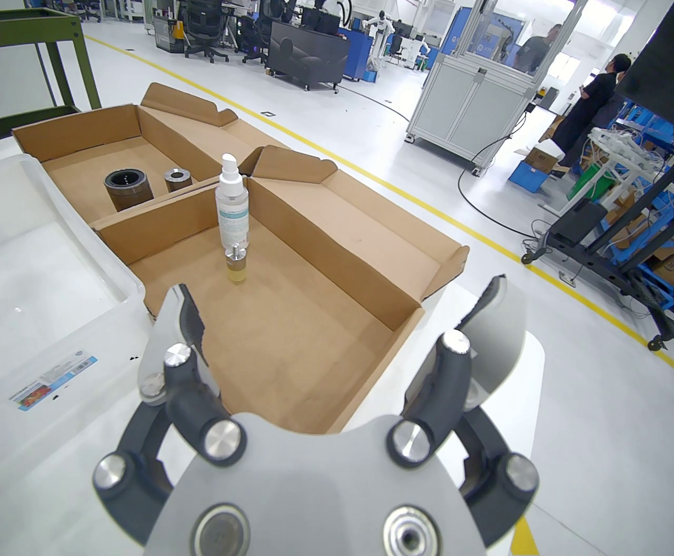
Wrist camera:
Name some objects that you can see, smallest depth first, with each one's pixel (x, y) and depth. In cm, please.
small metal ring: [202, 523], 4.4 cm
white spray bottle: [231, 197], 30.8 cm
small glass bottle: [236, 256], 31.6 cm
dark metal cylinder: [128, 188], 32.1 cm
open cardboard box: [339, 275], 36.7 cm
dark metal cylinder: [176, 178], 38.2 cm
open cardboard box: [170, 128], 44.9 cm
blue plastic crate: [531, 179], 264.7 cm
black office chair: [204, 20], 317.1 cm
black office chair: [270, 11], 331.2 cm
black office chair: [249, 38], 371.9 cm
blue plastic crate: [368, 76], 484.4 cm
black office chair: [395, 50], 627.8 cm

